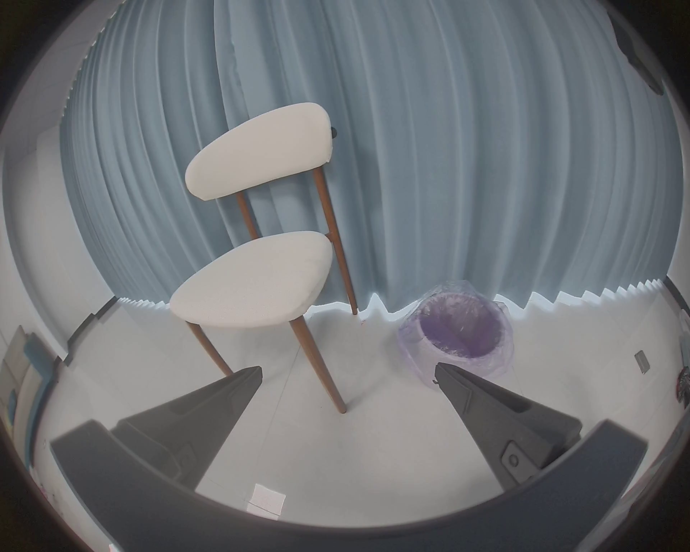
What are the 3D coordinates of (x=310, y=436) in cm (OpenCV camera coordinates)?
(-10.2, 46.8, 43.7)

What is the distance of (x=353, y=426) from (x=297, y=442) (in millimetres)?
174

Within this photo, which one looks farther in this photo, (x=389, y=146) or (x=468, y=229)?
(x=468, y=229)

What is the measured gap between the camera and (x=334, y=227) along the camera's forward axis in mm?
591

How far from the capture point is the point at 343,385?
1.857 feet

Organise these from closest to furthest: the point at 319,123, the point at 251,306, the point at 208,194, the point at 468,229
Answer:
the point at 251,306 → the point at 319,123 → the point at 208,194 → the point at 468,229

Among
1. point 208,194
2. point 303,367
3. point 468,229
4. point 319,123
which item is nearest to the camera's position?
point 319,123

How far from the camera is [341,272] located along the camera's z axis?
0.699 metres

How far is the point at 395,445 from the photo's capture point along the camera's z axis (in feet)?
1.257

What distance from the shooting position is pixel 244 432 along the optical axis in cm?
44.8

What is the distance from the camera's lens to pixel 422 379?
1.309ft

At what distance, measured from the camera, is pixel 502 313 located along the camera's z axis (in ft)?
1.280

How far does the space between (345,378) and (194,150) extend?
1005 mm

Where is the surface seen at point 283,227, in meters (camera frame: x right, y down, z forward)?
(-0.236, -0.187, 0.673)

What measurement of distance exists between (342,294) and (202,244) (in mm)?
688

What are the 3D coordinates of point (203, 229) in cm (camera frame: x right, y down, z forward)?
(-59.4, -20.1, 65.1)

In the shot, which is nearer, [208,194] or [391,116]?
[391,116]

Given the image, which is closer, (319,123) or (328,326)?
(319,123)

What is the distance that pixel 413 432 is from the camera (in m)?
0.403

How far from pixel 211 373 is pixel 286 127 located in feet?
3.076

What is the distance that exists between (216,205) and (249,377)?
0.766 m

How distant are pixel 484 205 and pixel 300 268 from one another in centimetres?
58.5

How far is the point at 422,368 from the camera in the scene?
38.7 centimetres
